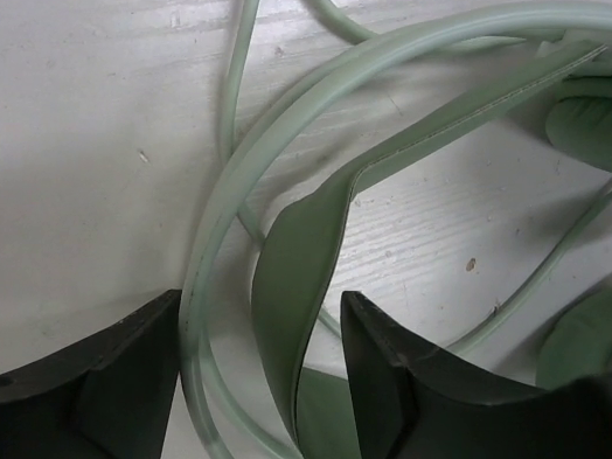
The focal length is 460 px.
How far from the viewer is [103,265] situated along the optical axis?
0.141 metres

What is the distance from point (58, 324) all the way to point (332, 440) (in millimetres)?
94

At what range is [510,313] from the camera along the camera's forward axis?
0.199 meters

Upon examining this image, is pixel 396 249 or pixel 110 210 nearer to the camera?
pixel 110 210

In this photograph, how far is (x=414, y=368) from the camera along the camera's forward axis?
3.10 inches

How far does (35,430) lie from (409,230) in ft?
0.462

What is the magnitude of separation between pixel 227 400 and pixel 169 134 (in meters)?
0.095

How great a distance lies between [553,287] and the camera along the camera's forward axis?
0.206m

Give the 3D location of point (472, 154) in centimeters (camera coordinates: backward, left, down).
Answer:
(-17.5, -6.2, -2.8)

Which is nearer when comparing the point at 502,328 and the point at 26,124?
the point at 26,124

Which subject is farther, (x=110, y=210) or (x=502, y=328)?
(x=502, y=328)

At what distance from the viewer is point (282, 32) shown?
14.2 cm

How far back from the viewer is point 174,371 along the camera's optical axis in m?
0.132

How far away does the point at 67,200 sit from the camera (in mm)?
133

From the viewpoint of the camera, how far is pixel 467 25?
0.140 m

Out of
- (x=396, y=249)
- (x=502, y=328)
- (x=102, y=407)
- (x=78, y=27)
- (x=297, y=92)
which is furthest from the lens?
(x=502, y=328)

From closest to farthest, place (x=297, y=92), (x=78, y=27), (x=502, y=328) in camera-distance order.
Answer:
(x=78, y=27)
(x=297, y=92)
(x=502, y=328)

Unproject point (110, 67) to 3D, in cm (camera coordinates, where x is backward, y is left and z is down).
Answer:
(-12.9, 5.6, -4.6)

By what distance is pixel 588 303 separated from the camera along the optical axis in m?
0.202

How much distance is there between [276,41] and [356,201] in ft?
0.194

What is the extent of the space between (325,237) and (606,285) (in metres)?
0.171

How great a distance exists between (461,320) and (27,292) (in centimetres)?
16.4

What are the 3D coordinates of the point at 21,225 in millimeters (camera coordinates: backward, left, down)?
(-131, 84, -1)
